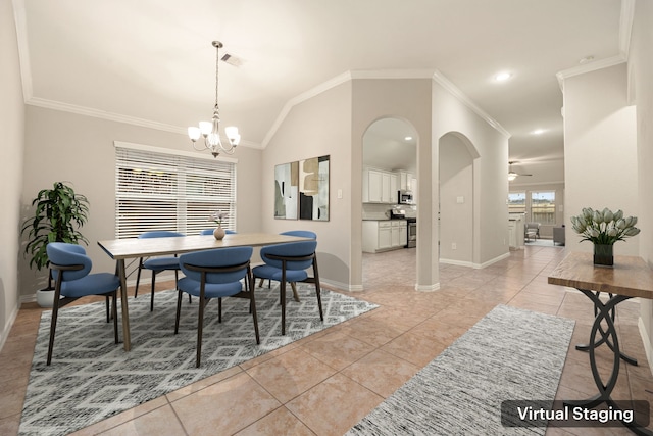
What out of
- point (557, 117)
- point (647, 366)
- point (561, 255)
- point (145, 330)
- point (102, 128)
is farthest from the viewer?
point (561, 255)

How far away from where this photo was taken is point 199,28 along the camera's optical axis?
2770 millimetres

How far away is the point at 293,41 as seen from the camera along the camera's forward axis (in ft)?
9.87

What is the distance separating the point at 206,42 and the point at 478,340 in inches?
155

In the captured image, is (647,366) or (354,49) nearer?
(647,366)

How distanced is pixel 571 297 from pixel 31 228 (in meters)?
6.59

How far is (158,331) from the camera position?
2.43 metres

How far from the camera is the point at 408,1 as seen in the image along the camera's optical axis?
2.45 m

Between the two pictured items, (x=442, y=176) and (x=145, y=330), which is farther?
(x=442, y=176)

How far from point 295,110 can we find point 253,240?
261 centimetres

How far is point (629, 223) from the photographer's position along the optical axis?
1.71 meters

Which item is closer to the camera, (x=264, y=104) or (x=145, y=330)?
(x=145, y=330)

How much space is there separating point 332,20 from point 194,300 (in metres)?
3.36

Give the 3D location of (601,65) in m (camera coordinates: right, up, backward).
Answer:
(3.39, 1.88, -3.41)

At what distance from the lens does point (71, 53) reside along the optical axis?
304cm

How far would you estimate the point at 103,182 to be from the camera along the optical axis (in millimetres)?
3834

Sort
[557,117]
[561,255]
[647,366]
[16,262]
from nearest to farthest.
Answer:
[647,366], [16,262], [557,117], [561,255]

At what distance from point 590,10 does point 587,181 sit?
6.28 ft

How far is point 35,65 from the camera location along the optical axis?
10.0 ft

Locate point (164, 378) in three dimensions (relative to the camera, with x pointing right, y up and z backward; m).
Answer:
(-1.01, -1.00, -1.73)

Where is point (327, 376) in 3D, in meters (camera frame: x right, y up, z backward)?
(0.00, -1.01, -1.77)

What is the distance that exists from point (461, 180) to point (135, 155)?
5.56 metres

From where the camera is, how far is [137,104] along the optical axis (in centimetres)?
386
